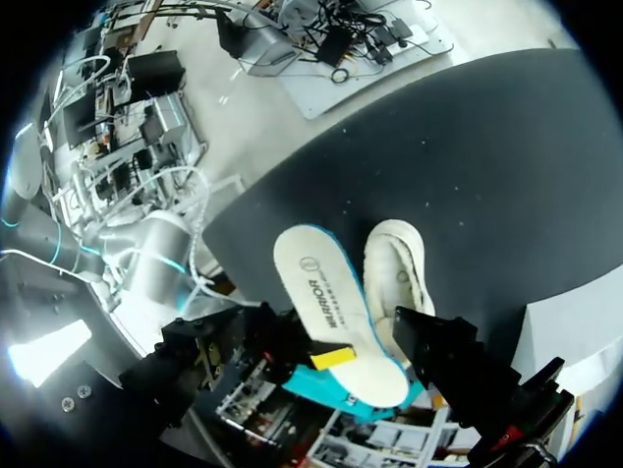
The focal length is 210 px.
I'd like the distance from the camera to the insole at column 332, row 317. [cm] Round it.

Approx. 16 centimeters

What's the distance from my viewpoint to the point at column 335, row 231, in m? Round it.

Approx. 0.33 meters

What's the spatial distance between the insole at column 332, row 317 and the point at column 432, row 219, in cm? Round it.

Approx. 18 centimeters

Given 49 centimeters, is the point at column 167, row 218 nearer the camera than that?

Yep

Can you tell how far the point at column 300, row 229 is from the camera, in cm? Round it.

Approx. 14 centimeters

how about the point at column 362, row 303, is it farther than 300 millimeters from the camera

Nope

